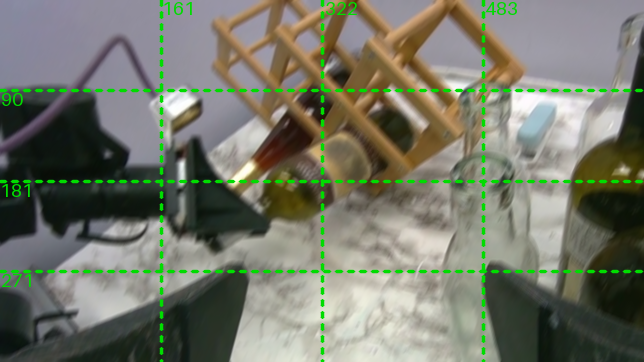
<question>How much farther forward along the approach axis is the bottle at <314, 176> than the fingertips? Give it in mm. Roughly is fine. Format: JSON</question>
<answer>{"value_mm": 251}</answer>
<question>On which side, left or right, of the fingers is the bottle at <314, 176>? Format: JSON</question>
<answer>{"value": "left"}</answer>
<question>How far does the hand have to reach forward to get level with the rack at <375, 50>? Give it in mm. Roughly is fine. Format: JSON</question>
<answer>{"value_mm": 283}</answer>
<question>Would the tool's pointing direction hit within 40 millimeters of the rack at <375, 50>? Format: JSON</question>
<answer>{"value": false}</answer>
